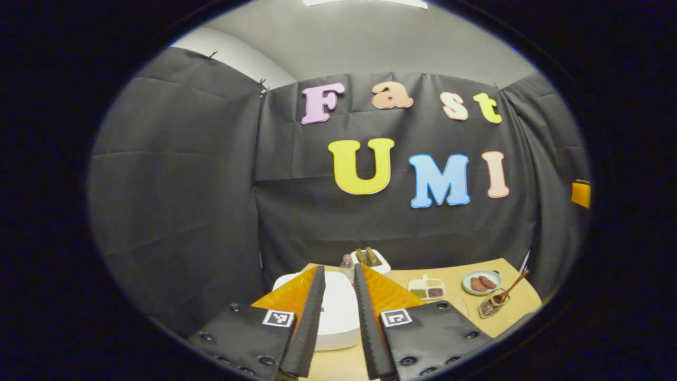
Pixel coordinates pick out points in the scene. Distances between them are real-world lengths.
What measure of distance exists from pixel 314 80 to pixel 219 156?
3.080 feet

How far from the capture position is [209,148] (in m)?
0.72

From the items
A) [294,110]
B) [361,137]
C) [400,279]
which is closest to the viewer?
[400,279]

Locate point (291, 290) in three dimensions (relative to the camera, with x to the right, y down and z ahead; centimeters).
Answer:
(-3.3, 7.6, 9.8)

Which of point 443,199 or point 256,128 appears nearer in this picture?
point 443,199

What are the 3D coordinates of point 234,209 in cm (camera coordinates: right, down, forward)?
(-62.7, 10.2, 87.5)

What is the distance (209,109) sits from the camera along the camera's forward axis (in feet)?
2.21

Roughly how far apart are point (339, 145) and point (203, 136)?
2.652ft

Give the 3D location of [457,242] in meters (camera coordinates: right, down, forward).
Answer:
(0.699, 0.316, 0.782)

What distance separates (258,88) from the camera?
3.717 feet

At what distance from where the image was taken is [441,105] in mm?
748

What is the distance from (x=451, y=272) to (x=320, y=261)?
0.78 m

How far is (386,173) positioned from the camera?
0.87 metres

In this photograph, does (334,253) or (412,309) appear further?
(334,253)

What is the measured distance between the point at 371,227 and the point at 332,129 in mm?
698

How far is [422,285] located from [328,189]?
0.77 m

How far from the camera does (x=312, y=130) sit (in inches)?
39.55

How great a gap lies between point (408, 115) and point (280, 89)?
105.7cm

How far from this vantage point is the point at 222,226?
77.3 centimetres

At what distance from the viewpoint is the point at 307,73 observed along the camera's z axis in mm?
2519

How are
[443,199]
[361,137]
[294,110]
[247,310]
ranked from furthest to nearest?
[294,110] → [361,137] → [443,199] → [247,310]

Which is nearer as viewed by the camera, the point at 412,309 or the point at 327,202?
the point at 412,309

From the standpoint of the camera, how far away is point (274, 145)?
3.497 feet
